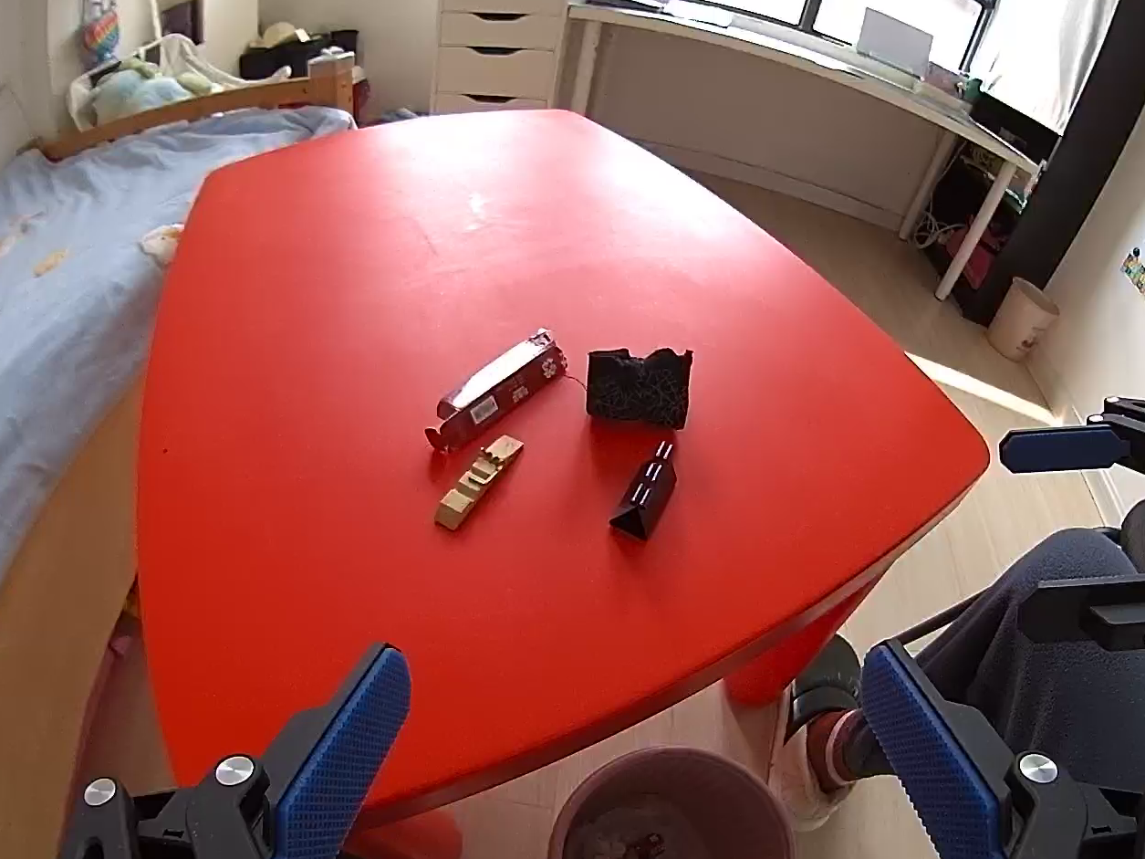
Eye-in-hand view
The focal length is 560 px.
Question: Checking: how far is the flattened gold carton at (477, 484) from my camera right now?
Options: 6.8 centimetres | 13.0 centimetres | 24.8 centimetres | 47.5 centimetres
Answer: 24.8 centimetres

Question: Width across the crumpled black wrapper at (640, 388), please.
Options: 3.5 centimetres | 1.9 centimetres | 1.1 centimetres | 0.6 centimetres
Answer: 3.5 centimetres

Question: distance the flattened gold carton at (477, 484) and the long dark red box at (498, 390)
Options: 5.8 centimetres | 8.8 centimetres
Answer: 5.8 centimetres

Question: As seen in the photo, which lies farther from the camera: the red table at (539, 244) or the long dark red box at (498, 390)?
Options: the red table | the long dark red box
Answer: the red table

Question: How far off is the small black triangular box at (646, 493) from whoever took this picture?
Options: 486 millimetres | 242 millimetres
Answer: 242 millimetres

